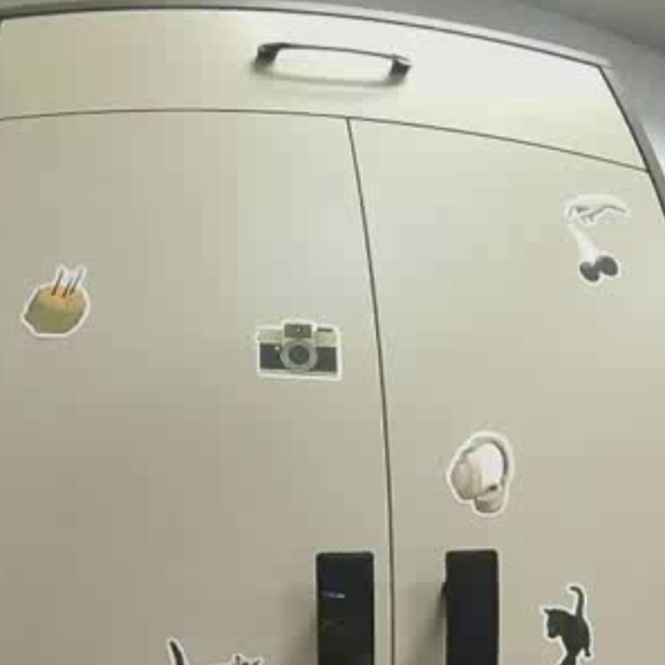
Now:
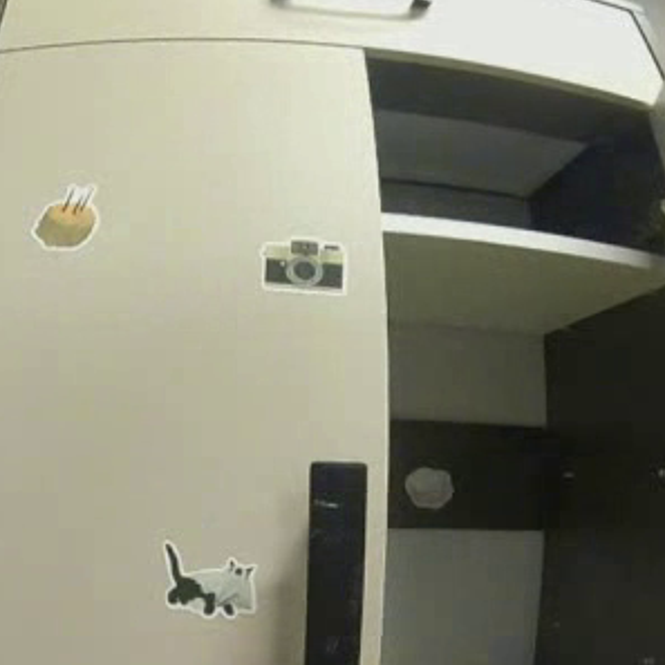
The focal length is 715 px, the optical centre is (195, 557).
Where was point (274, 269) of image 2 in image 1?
[268, 354]
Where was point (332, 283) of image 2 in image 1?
[326, 367]
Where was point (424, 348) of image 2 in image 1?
hidden
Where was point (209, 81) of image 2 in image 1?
[194, 157]
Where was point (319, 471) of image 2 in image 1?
[325, 561]
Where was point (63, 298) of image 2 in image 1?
[54, 385]
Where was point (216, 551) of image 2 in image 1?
[221, 647]
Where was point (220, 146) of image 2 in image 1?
[208, 226]
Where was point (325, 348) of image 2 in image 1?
[323, 435]
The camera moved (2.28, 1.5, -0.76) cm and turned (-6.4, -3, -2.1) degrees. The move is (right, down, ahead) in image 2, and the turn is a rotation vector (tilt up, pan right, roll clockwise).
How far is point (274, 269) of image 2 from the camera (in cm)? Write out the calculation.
In image 1: (268, 354)
Lens distortion: too large to triangulate
Depth ≈ 38.9 cm
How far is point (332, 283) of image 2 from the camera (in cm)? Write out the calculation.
In image 1: (326, 367)
Lens distortion: too large to triangulate
Depth ≈ 38.9 cm
